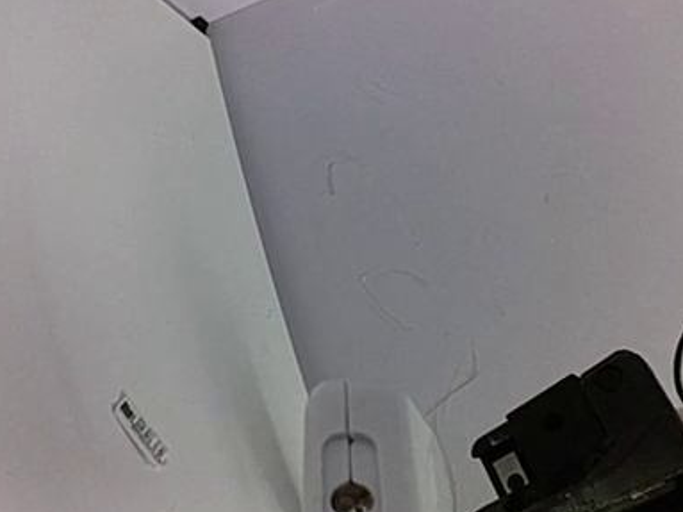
Estimate the camera's range to point x=254, y=8. Answer in centimetres. Reply in plain English. Answer: Point x=254, y=8 is at a depth of 87.3cm.
Find the depth of point x=371, y=454. Answer in centimetres. Reply in plain English. Answer: The picture puts point x=371, y=454 at a depth of 7.6cm.
Which of these is closer to the viewer: point x=229, y=355 or point x=462, y=138? Reply in plain English. Answer: When point x=229, y=355 and point x=462, y=138 are compared by distance to the camera, the closer is point x=229, y=355.
Let me check the distance from point x=462, y=138 to point x=254, y=8. Answer in centimetres. Reply in plain English. Answer: The direct distance between point x=462, y=138 and point x=254, y=8 works out to 37.9cm.
Depth of point x=419, y=509 from the viewer, in centimetres? Reply in plain English. Answer: Relative to the camera, point x=419, y=509 sits at a depth of 6.9cm.
